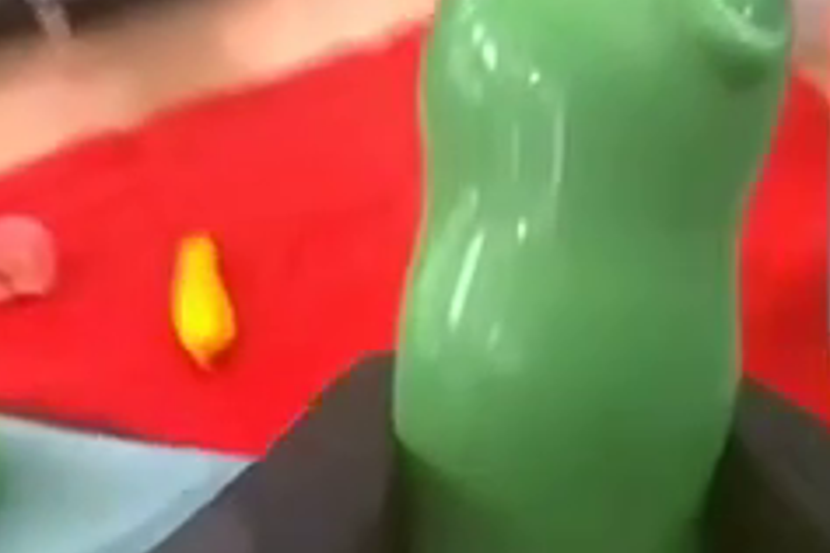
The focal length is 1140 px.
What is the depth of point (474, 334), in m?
0.085
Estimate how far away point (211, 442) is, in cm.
33.5
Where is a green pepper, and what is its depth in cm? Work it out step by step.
Pixel: (583, 253)
Edge pixels: (411, 272), (738, 313)
Size in the image = sqrt((738 - 411)**2 + (313 - 272)**2) = 330 px
Real size ~ 2.6 cm
Distance = focal length * real size / size in the image = 1140 * 2.6 / 330 = 9.0 cm
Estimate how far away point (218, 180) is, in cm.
44.9
